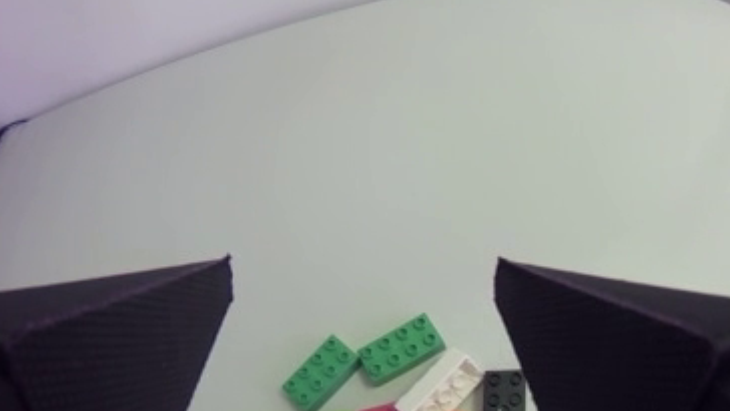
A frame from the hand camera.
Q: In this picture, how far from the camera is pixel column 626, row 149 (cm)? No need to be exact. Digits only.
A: 41
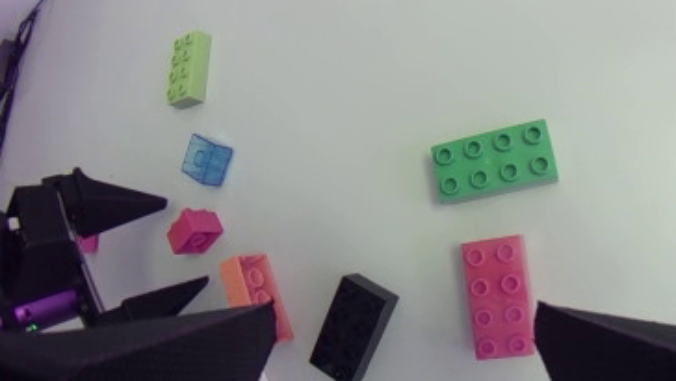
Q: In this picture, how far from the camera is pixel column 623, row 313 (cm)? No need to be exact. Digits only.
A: 18
